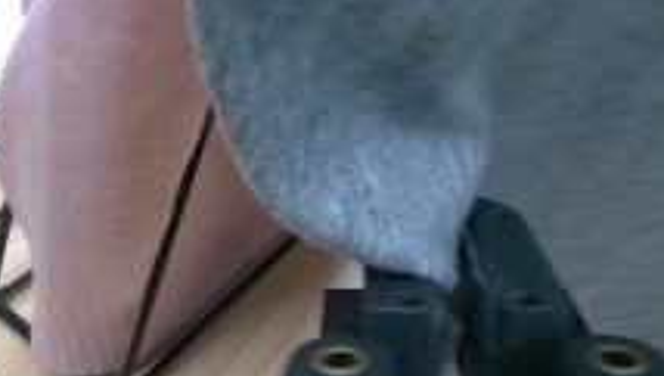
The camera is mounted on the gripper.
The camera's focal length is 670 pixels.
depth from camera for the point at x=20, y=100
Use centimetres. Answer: Maybe 16.6 cm.
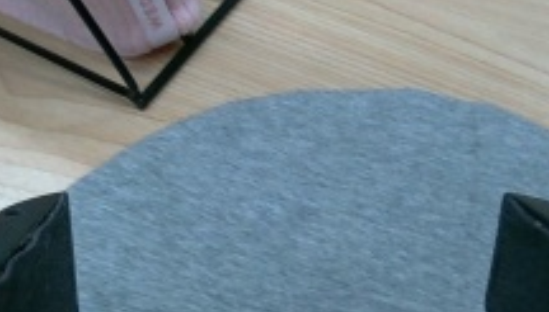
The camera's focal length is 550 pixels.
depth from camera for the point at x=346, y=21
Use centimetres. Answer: Maybe 21.8 cm.
